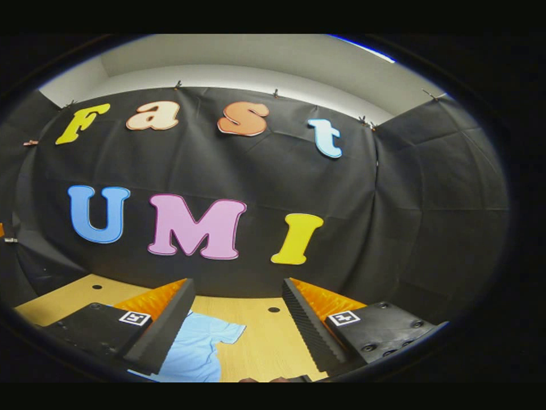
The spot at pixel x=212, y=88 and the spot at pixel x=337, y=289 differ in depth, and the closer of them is the spot at pixel x=212, y=88.
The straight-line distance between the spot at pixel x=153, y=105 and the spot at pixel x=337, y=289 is 141.5 centimeters.
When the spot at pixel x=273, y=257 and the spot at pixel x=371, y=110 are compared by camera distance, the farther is the spot at pixel x=371, y=110.
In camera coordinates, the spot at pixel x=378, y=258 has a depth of 85.1 centimeters.
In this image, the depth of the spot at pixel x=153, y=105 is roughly 59.0 centimeters.
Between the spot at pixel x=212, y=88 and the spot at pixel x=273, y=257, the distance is 93.7 centimeters.
